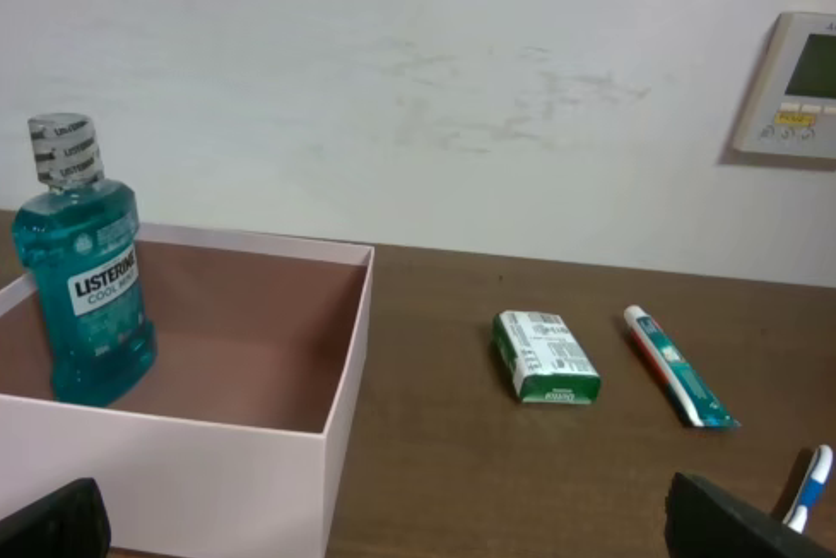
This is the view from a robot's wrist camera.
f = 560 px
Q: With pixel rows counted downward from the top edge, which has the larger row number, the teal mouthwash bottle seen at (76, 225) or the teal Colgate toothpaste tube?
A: The teal Colgate toothpaste tube
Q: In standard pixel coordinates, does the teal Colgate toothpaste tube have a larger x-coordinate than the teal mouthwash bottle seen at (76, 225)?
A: Yes
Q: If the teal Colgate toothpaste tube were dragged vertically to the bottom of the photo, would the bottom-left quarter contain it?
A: No
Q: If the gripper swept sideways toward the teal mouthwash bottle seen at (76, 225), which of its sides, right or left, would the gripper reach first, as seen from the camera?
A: Right
